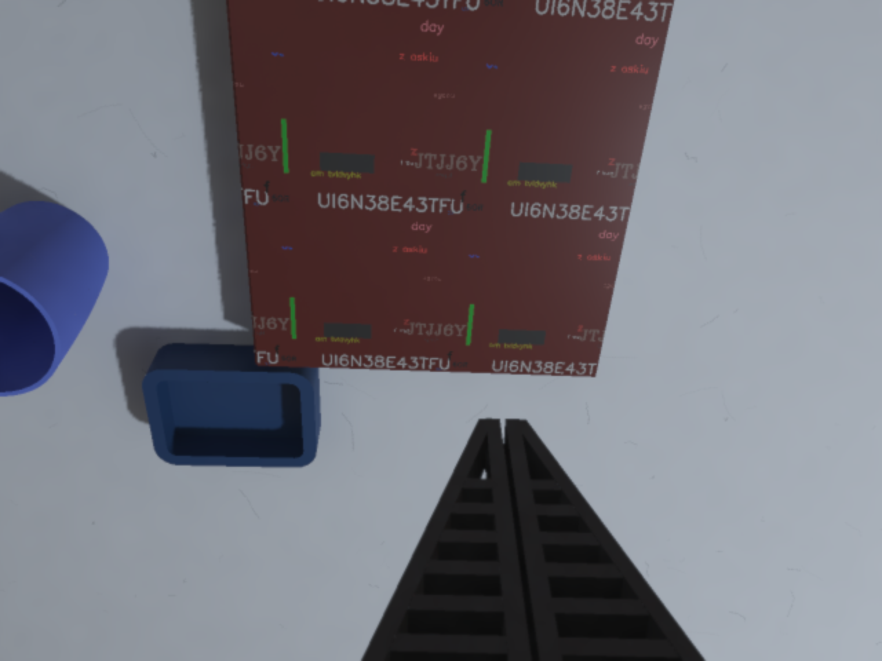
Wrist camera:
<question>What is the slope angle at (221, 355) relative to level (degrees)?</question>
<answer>90</answer>
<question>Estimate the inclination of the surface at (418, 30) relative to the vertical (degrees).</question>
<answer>90</answer>
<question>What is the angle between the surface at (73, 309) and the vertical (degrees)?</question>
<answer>1</answer>
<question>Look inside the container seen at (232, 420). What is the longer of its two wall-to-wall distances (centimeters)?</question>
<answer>6</answer>
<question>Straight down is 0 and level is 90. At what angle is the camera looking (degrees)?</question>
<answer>33</answer>
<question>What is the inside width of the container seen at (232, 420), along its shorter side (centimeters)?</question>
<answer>4</answer>
